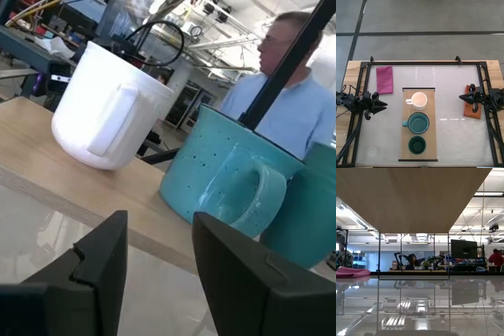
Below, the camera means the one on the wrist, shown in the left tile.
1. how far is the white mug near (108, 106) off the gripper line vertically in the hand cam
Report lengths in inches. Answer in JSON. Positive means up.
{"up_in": 0.9}
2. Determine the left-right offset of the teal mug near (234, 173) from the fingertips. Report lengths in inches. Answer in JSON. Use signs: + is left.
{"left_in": -2.8}
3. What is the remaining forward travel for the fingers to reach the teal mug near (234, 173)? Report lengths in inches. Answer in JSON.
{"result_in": 5.4}
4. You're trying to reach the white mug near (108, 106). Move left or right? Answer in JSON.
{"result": "left"}
